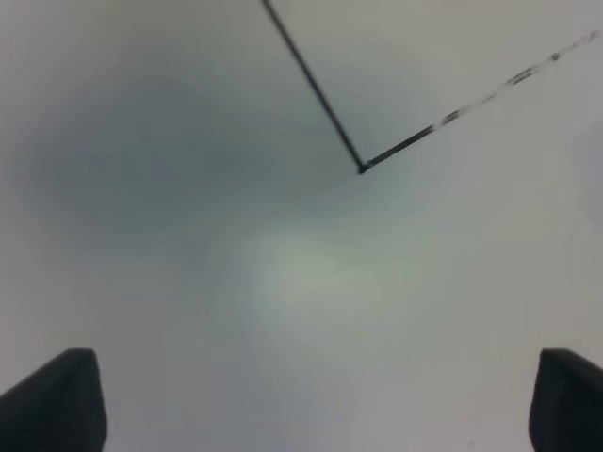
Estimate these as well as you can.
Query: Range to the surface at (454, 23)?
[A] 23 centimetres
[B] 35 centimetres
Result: [A]
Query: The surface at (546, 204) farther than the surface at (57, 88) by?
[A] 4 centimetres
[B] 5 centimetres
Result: [A]
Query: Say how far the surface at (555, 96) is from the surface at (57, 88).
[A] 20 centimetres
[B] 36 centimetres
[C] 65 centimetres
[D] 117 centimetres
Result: [A]
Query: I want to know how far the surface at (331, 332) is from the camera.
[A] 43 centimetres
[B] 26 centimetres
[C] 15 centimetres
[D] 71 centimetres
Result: [B]
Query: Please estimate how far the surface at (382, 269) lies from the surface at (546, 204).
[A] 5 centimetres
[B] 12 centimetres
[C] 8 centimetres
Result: [C]
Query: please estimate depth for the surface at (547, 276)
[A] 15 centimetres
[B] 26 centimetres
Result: [B]
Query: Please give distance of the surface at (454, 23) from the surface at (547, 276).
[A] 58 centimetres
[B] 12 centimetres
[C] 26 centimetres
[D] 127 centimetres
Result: [B]
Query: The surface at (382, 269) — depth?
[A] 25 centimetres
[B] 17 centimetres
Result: [A]
